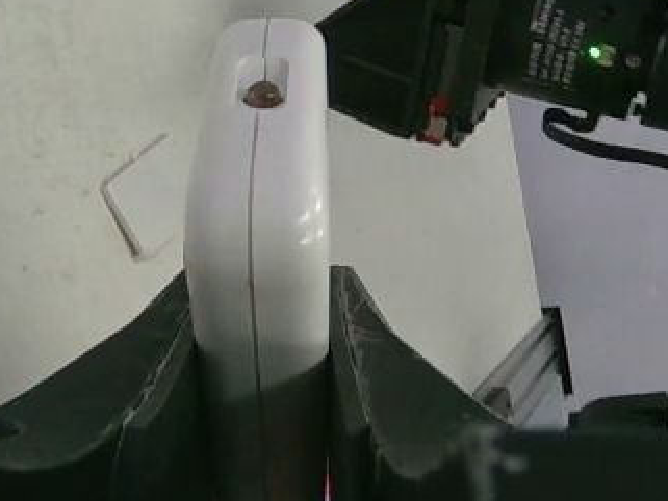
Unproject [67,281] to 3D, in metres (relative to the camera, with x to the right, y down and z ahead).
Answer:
(-0.091, 0.011, 0.278)

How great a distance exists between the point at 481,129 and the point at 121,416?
676mm

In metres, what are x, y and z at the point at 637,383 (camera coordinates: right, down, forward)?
(0.302, 0.131, 0.838)

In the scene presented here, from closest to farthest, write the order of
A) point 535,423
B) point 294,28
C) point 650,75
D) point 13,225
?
point 294,28 → point 13,225 → point 650,75 → point 535,423

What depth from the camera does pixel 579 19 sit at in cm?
29.2

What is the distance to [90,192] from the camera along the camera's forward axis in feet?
0.953

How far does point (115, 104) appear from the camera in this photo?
0.306m

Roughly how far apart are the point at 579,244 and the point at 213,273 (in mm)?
785

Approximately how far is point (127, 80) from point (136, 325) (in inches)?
8.89

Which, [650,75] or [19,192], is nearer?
[19,192]

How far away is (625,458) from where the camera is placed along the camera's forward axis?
0.034m

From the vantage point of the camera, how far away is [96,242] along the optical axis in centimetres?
29.2

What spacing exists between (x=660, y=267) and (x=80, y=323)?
65.8 cm

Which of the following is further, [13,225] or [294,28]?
[13,225]

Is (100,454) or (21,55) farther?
(21,55)

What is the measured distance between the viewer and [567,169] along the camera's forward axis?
0.823 metres

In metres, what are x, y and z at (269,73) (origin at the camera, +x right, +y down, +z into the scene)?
(-0.009, -0.024, 0.108)

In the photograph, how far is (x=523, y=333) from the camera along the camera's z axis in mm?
772

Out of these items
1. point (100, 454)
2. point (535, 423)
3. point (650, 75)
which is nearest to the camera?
point (100, 454)

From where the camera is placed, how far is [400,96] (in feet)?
1.097

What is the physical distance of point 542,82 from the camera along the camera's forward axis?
307 millimetres

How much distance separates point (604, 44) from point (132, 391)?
9.96 inches
